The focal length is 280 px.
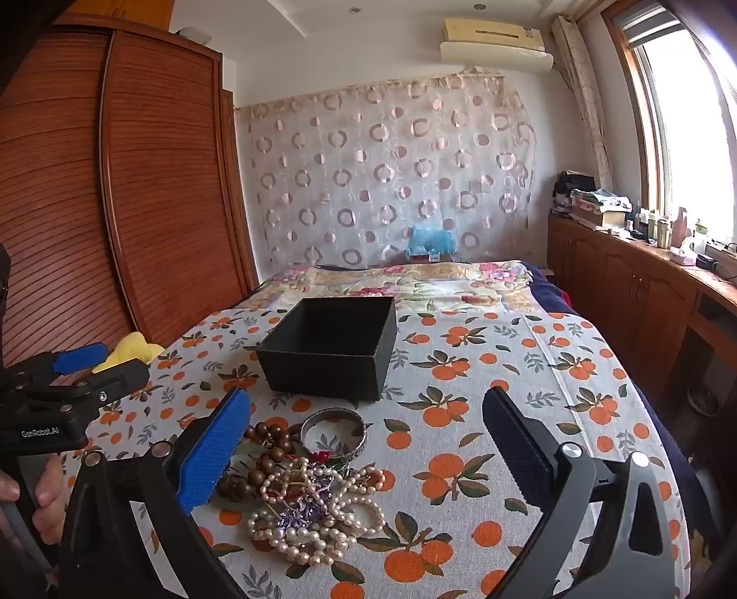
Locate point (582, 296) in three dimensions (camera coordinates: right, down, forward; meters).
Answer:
(1.383, -0.089, 1.435)

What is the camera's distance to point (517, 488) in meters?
0.161

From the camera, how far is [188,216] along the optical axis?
998 mm

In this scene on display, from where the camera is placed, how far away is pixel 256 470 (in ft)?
0.614

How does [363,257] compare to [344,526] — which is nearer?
[344,526]

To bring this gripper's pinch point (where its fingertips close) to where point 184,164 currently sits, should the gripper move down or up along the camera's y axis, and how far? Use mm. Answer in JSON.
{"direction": "up", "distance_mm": 667}

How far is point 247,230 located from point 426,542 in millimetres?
2500

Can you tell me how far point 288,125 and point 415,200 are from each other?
1.202m

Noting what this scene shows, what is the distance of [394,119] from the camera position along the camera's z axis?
5.743 feet

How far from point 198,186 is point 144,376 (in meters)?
1.252

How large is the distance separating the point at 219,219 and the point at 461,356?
1.324 meters

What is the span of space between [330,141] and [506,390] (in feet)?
7.153

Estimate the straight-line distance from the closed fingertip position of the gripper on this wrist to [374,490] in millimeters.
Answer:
112

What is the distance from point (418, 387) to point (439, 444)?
7.6 centimetres

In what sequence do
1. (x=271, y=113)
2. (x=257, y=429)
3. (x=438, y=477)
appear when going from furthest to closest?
1. (x=271, y=113)
2. (x=257, y=429)
3. (x=438, y=477)

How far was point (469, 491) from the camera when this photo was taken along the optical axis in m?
0.170

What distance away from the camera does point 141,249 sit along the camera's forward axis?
0.760 meters

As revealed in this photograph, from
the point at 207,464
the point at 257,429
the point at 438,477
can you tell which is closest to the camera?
the point at 207,464

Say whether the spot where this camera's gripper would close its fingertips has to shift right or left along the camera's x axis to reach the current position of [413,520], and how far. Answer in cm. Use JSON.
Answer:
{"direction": "right", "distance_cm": 3.2}

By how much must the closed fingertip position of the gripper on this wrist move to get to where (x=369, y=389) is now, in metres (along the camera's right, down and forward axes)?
(0.001, 0.039, 0.135)

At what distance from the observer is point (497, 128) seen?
162.0 centimetres

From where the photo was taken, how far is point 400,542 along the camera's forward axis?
14.2 centimetres

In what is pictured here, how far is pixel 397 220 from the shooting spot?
2100mm

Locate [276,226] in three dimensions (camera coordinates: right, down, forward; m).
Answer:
(-0.770, -0.709, 2.247)

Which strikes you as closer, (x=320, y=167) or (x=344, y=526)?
(x=344, y=526)

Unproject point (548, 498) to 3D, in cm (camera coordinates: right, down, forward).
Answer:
(4.8, 4.9, 5.1)
